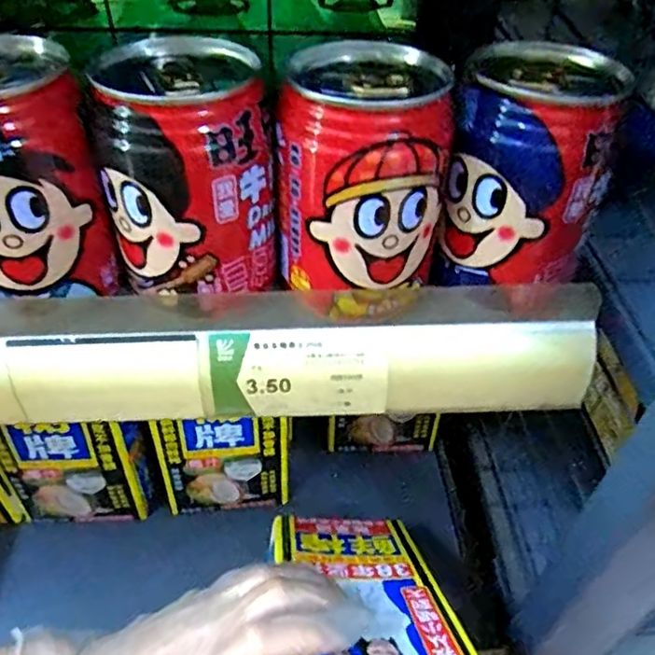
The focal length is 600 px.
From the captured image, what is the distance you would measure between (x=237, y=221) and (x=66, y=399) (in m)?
0.098

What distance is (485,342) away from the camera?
241 mm

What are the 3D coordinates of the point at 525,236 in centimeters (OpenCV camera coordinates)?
(7.4, -3.4, 22.6)

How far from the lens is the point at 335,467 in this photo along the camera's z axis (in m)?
0.522

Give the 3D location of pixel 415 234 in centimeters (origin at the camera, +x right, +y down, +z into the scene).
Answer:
(3.3, -3.4, 22.4)

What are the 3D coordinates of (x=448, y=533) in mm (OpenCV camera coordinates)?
(99, 169, 496)

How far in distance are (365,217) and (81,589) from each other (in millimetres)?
408

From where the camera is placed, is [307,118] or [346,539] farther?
[346,539]

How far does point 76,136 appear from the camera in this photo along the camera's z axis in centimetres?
20.4

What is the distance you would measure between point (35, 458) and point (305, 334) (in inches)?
10.68

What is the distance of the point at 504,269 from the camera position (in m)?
0.236

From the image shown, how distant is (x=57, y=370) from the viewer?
22.8cm

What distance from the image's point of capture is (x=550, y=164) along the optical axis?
20.9 cm

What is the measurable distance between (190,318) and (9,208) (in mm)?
75

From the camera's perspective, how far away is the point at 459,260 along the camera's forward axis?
246 mm

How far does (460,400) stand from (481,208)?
80mm

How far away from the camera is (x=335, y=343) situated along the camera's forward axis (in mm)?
235

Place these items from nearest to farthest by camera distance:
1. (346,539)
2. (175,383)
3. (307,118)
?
(307,118)
(175,383)
(346,539)

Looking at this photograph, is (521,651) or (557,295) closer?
(557,295)

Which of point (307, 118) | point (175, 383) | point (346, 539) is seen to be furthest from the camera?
point (346, 539)

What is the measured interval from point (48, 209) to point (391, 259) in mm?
124

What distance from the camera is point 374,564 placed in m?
0.364
